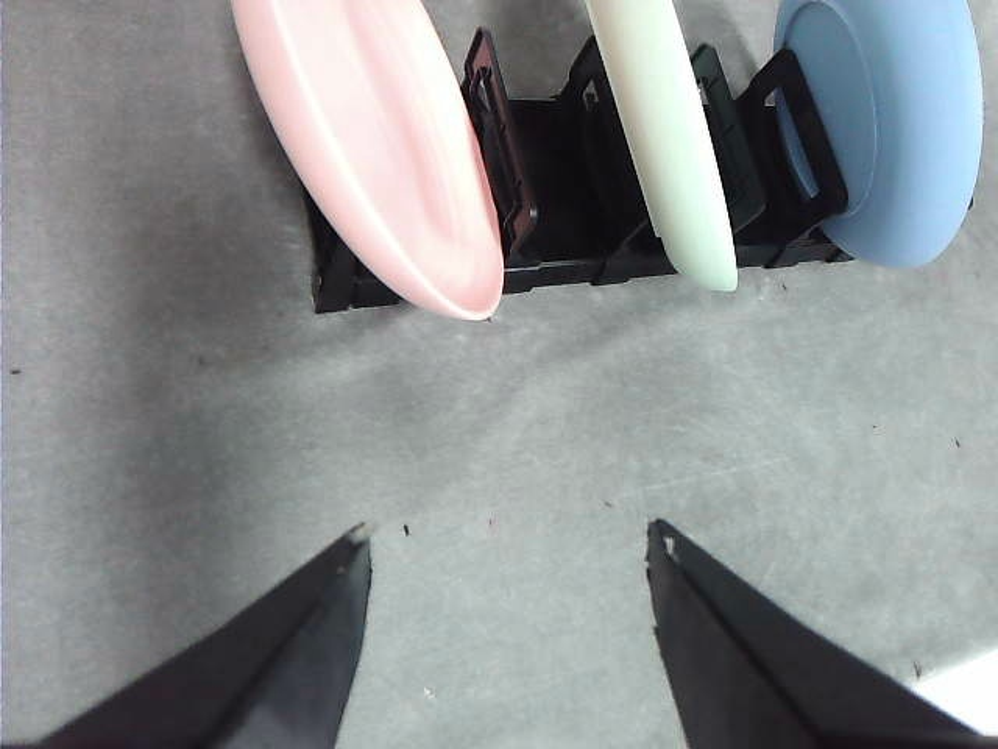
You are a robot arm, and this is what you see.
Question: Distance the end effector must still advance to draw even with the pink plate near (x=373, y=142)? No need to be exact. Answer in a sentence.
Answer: Along the tool axis, the pink plate near (x=373, y=142) sits beyond the tool tip by 0.22 m.

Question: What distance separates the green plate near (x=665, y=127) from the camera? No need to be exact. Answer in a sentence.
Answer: In camera coordinates, the green plate near (x=665, y=127) has a depth of 0.28 m.

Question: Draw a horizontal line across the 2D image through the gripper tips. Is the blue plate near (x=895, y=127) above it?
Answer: Yes.

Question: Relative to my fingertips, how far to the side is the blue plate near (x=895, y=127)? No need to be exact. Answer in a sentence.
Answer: The left/right gap between the gripper fingers and the blue plate near (x=895, y=127) measures 0.19 m to the right.

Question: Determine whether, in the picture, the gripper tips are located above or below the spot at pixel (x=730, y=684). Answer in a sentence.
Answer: The gripper tips appear above the spot at pixel (x=730, y=684) in the picture.

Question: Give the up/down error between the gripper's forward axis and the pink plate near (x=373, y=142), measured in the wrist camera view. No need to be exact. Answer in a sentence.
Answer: In the gripper frame, the vertical correction needed to align with the pink plate near (x=373, y=142) is 0.06 m up.

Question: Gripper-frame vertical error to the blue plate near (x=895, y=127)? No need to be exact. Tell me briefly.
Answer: Move 0.06 m up.

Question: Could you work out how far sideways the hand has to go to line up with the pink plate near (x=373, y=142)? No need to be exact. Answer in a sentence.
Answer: The horizontal offset in the image from the tool tip to the pink plate near (x=373, y=142) is 0.06 m to the left.

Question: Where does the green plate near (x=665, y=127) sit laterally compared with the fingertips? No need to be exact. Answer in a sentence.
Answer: Taken left-right from the claw, the green plate near (x=665, y=127) is located 0.06 m to the right.

